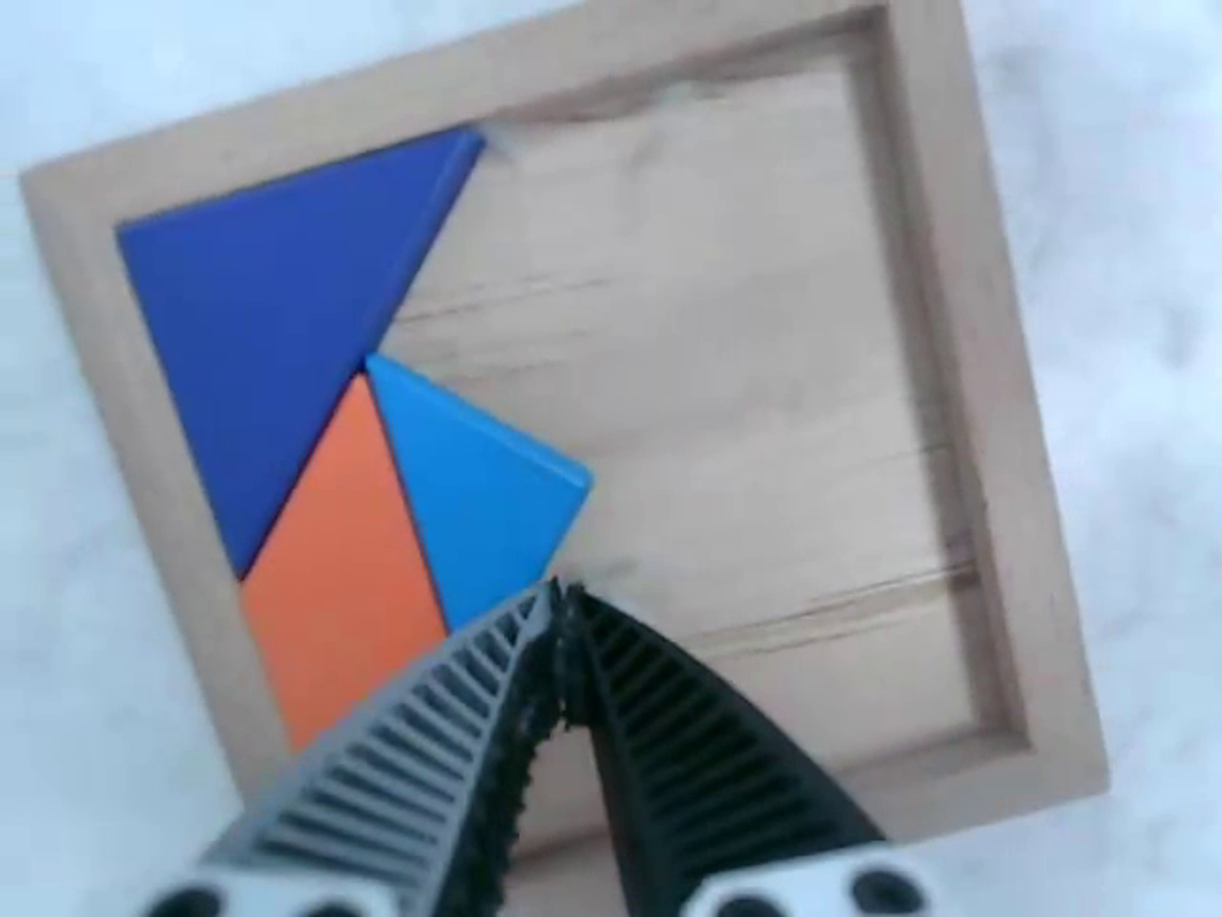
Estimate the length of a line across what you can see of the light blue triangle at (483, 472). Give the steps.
Physical size ~ 1.8 cm
Endpoints: (408, 496), (552, 451)
Apparent size = sqrt((552 - 408)**2 + (496 - 451)**2) = 151 px
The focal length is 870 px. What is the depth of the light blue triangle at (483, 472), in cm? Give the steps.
Depth = focal length * physical size / apparent size = 870 * 1.8 / 151 = 10.4 cm
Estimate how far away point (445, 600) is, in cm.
10.8
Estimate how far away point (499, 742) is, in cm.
9.8
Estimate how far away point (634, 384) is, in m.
0.109
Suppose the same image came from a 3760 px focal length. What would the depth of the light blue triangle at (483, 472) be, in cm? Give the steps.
Depth = focal length * physical size / apparent size = 3760 * 1.8 / 151 = 44.8 cm
